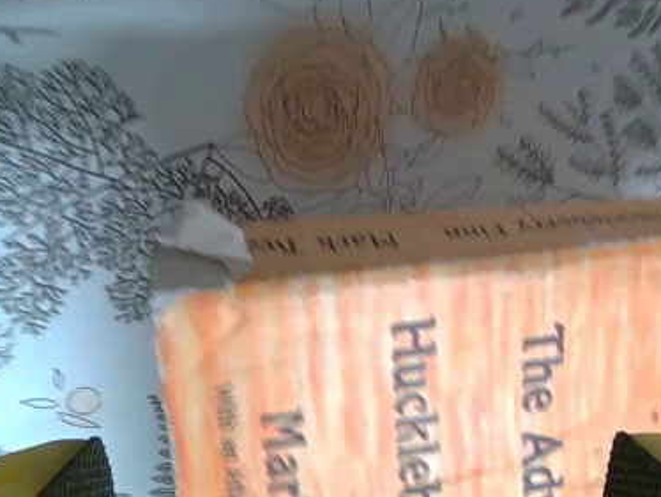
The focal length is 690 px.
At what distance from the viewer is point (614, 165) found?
0.22 m

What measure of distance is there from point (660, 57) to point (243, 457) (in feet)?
0.61

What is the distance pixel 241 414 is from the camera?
12.0cm

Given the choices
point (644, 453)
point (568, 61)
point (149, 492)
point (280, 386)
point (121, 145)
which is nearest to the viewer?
point (644, 453)

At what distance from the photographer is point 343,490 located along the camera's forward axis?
5.00 inches

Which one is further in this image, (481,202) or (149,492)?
(481,202)

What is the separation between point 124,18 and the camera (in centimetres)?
14.8

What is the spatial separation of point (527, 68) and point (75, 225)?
0.430ft

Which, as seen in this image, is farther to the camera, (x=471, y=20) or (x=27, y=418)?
(x=471, y=20)

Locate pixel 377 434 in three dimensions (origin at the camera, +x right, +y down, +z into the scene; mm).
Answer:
(9, 33, 125)

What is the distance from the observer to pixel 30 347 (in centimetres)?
15.8

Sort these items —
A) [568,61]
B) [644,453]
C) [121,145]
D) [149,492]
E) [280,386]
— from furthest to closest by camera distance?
[568,61], [149,492], [121,145], [280,386], [644,453]

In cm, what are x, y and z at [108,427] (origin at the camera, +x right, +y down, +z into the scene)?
(-5.4, 4.3, 17.1)

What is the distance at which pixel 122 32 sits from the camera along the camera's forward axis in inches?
5.84

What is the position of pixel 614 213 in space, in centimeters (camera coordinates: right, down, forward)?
(6.1, -0.8, 14.7)

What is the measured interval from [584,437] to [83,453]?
0.298 ft

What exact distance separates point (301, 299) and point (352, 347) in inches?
0.50

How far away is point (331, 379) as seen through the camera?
0.399 feet

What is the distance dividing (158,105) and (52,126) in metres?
0.02

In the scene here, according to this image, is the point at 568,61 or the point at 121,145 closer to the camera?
the point at 121,145

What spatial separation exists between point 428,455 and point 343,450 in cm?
1.6

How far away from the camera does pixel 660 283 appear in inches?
4.93

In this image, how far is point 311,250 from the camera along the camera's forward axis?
0.13 meters
